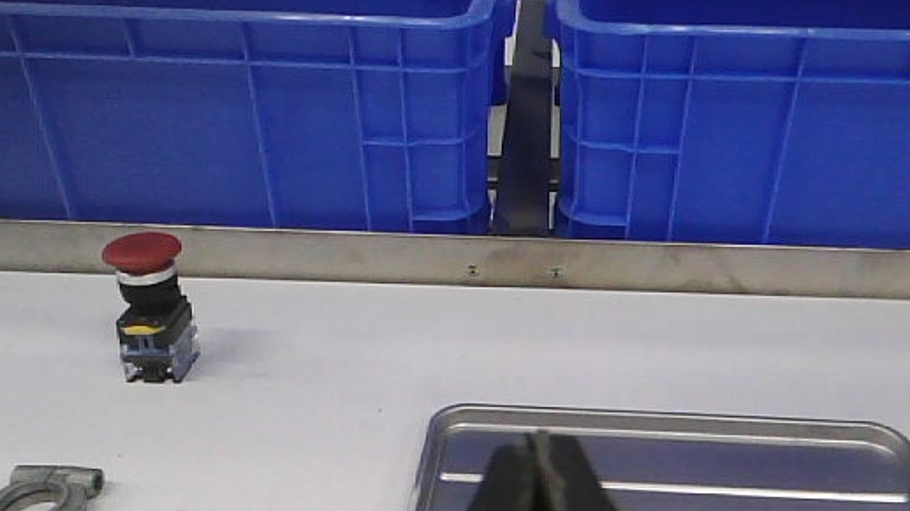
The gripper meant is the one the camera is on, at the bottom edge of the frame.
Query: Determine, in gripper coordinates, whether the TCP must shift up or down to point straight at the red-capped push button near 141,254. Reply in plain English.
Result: In the gripper frame, the vertical direction toward the red-capped push button near 141,254 is down.
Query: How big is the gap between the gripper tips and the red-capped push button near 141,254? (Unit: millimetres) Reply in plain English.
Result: Measured from the fingertips, the red-capped push button near 141,254 is 396 millimetres away.
